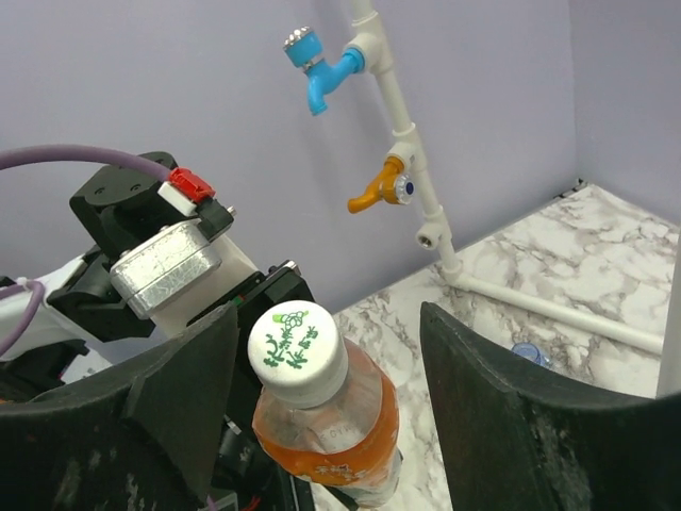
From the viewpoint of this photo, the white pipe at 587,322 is 60 cm away.
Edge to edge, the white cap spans 3 cm.
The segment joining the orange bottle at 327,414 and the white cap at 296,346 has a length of 3 cm.
